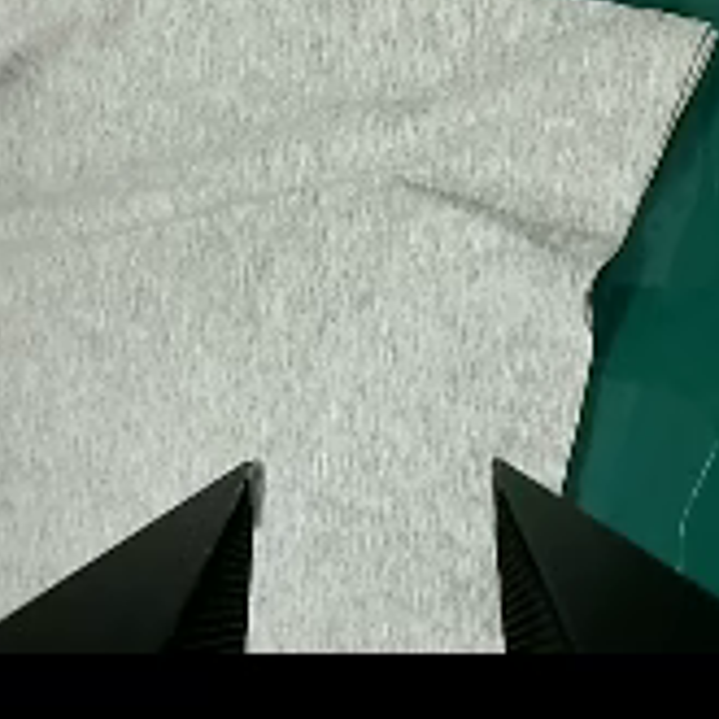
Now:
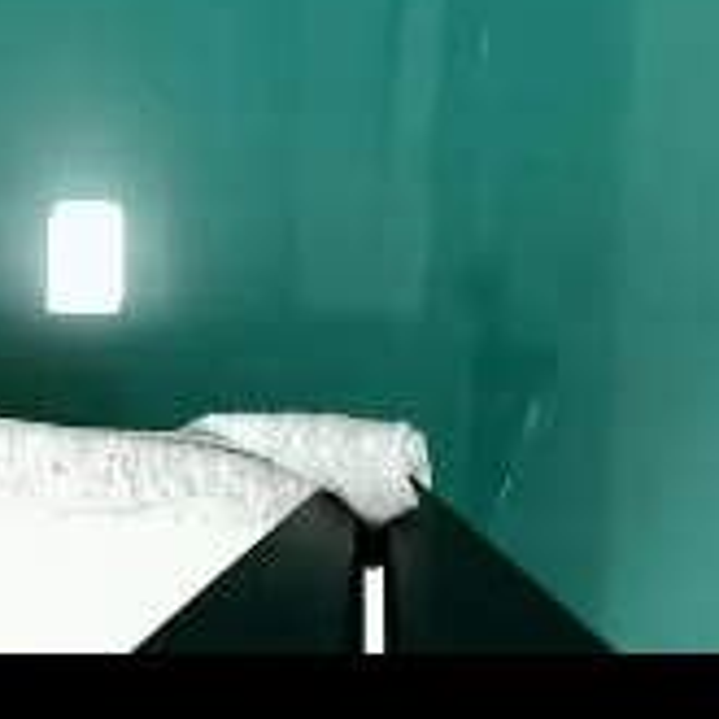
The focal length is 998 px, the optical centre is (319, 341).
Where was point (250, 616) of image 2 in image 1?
on the gripper
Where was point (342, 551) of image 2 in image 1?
on the gripper
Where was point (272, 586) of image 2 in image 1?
on the gripper
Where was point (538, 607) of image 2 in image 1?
on the gripper
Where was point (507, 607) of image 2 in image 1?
on the gripper
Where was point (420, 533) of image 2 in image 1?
on the gripper
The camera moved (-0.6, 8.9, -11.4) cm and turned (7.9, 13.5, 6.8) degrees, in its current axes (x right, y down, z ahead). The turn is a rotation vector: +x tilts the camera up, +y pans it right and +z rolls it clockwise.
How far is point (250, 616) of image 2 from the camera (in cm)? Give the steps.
Match in image 1: it moves with the camera, so can't triangulate
Estimated depth ≈ 11.2 cm
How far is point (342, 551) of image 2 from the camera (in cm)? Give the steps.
Match in image 1: it moves with the camera, so can't triangulate
Estimated depth ≈ 13.1 cm
